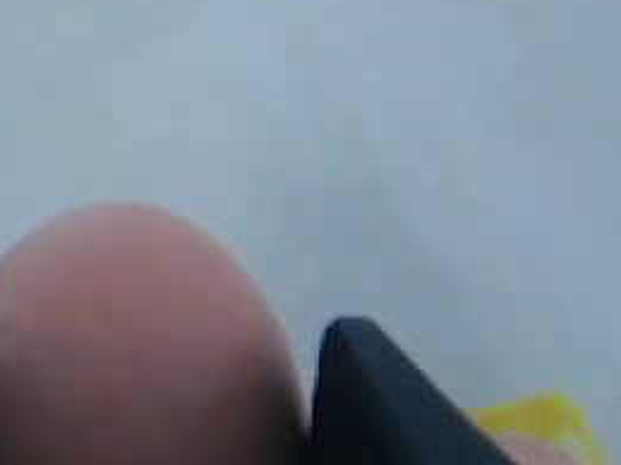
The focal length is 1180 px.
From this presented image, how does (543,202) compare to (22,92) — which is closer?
(543,202)

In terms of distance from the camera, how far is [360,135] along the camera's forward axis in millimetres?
494

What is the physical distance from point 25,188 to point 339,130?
0.145m

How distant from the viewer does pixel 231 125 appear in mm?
520

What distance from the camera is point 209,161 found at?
0.507m

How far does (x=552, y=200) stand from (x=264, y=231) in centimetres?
10.7

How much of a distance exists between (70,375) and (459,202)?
35.6 centimetres

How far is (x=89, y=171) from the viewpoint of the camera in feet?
1.718

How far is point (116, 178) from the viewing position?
0.516m

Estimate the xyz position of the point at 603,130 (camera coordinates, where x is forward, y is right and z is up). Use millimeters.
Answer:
(461, 107, 39)

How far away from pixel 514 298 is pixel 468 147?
0.078 m

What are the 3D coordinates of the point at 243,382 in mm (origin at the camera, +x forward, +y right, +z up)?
(113, -6, -14)

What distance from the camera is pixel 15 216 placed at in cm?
51.5

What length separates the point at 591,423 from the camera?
37.8 centimetres

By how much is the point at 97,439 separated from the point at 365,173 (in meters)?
0.388

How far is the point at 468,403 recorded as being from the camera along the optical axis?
1.290ft

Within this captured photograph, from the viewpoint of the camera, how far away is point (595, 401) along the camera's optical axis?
1.255 feet

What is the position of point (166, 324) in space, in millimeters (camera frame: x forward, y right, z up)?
(112, -13, -9)

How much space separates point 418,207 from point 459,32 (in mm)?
105
